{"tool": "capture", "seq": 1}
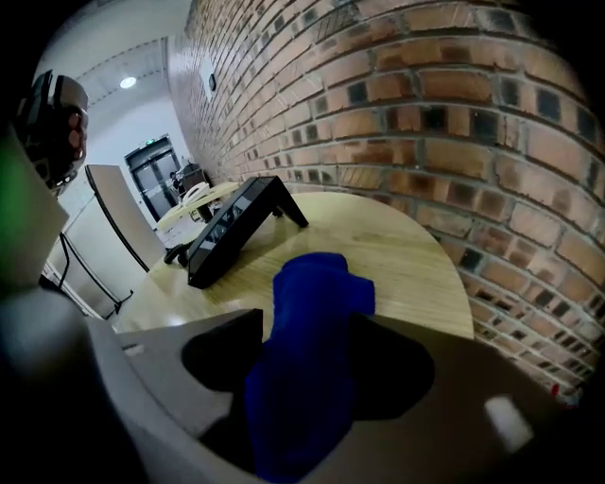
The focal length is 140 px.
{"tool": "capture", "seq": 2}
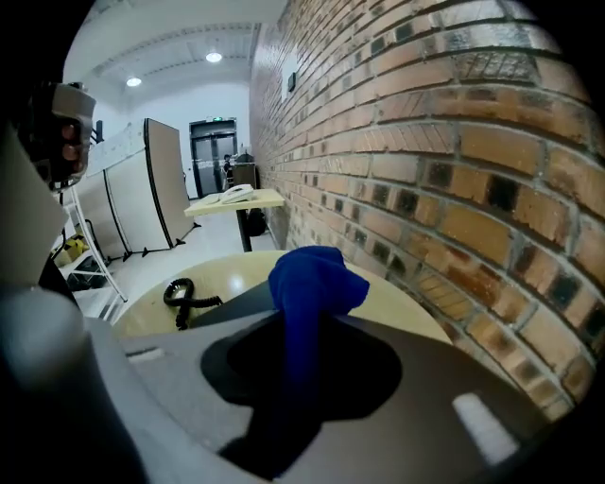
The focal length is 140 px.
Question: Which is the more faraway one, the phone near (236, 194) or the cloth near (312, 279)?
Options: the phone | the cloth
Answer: the phone

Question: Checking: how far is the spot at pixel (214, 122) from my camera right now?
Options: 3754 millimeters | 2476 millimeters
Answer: 3754 millimeters

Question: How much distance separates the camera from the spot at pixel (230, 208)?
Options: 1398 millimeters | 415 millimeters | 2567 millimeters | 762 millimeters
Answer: 762 millimeters

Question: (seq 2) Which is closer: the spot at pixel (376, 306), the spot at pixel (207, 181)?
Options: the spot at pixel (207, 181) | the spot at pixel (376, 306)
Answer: the spot at pixel (376, 306)

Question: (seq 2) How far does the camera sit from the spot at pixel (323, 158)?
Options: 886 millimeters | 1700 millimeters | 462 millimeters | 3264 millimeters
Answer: 462 millimeters

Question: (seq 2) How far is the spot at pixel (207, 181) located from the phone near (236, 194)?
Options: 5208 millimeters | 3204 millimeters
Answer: 5208 millimeters

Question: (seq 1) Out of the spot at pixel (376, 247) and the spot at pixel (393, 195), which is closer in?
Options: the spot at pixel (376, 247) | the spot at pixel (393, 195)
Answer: the spot at pixel (376, 247)

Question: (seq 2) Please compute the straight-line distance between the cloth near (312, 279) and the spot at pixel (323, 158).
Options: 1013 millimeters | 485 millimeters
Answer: 485 millimeters

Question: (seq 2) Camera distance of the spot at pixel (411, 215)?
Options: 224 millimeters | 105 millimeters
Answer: 224 millimeters

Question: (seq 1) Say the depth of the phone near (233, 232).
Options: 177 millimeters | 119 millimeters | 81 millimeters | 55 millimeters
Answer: 177 millimeters

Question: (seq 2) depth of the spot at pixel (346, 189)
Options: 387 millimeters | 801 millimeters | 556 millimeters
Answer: 387 millimeters

